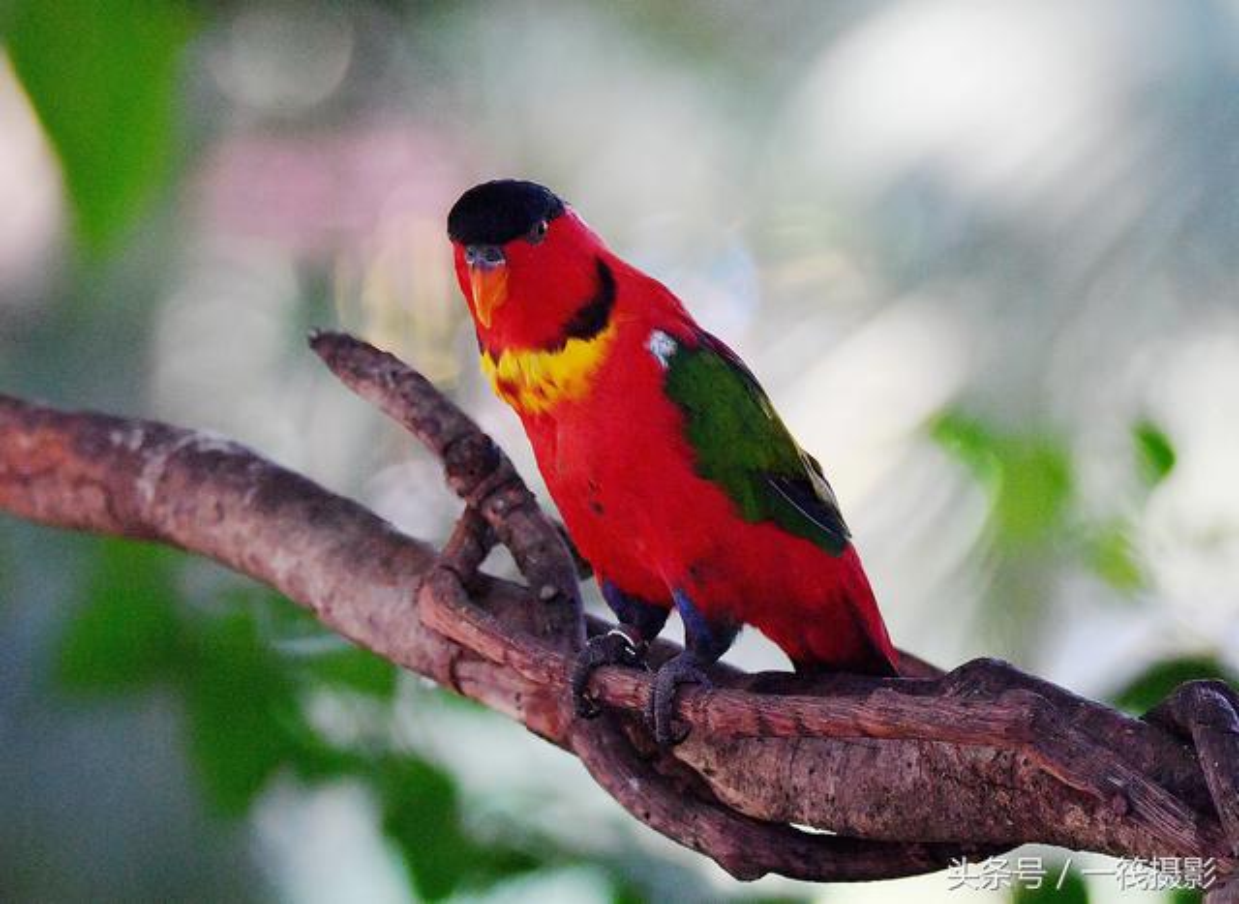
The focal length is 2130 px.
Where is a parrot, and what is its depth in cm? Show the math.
Pixel: (657, 453)
Edges: (475, 186), (808, 670)
Apparent size = √((808 − 475)² + (670 − 186)²) = 587 px
Actual size ≈ 21.5 cm
Distance = focal length × actual size ÷ apparent size = 2130 × 21.5 ÷ 587 = 78.0 cm
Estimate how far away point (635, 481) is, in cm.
77.0
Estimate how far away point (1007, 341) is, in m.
0.95
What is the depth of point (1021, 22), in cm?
99.1
